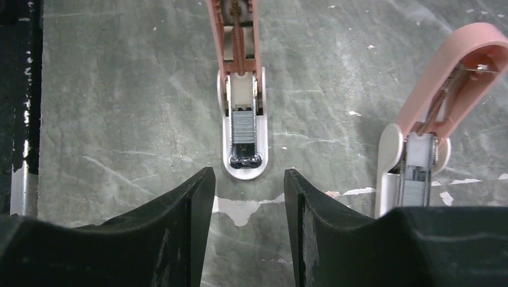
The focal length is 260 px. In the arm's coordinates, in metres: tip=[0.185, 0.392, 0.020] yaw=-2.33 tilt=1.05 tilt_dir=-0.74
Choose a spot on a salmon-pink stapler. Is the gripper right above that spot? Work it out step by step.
Salmon-pink stapler: pixel (468, 66)
Spot straight below the gripper: (249, 175)
Offset right in the picture ≈ 0.092 m
Offset up in the picture ≈ 0.040 m
Picture right, in the arm's axes = (cos(yaw), sin(yaw)) = (cos(-2.33), sin(-2.33)) = (-0.688, -0.725)
Picture up, in the arm's axes = (-sin(yaw), cos(yaw)) = (0.725, -0.688)
Move = offset right × picture right + offset up × picture up = 0.092 × (-0.688, -0.725) + 0.040 × (0.725, -0.688) = (-0.034, -0.094) m
New position = tip + move = (0.185, 0.392) + (-0.034, -0.094) = (0.151, 0.298) m
Length of the move = √((-0.034)² + (-0.094)²) = 0.100 m
Lined up (within 0.02 m)? 0.100 ≥ 0.02, so no
